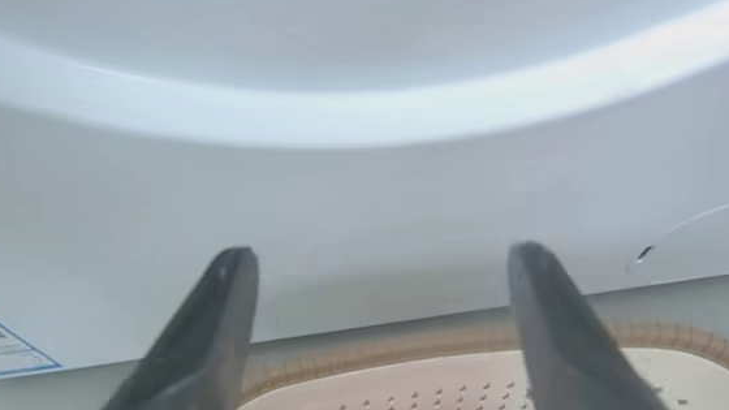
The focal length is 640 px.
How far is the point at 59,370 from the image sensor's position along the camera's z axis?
0.456m

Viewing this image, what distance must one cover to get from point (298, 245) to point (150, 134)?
0.108 m

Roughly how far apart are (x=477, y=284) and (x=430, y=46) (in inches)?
7.59

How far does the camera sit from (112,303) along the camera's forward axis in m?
0.371

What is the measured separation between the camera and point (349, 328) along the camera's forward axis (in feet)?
1.449

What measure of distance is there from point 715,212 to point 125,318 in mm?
349

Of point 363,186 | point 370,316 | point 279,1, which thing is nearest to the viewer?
point 279,1

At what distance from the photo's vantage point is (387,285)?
392mm

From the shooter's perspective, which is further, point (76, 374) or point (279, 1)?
point (76, 374)

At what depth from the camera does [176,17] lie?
23.2 cm

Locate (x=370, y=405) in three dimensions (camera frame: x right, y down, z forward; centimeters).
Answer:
(0.3, 10.7, 34.2)

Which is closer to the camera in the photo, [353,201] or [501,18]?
[501,18]

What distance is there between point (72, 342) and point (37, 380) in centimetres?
7.6

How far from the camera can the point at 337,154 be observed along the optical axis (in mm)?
274

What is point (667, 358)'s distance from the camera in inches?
11.98

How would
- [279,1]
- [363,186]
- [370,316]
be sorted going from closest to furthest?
[279,1] < [363,186] < [370,316]

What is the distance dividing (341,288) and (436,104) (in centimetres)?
15.6

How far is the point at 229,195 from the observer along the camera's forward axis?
0.293 m

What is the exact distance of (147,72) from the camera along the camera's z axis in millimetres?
247

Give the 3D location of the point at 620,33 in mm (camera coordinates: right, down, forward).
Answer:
(102, -68, 254)

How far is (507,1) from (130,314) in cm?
27.8

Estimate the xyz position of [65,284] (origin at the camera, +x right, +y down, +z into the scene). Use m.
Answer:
(-0.157, 0.042, 0.346)

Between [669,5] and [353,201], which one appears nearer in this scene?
[669,5]
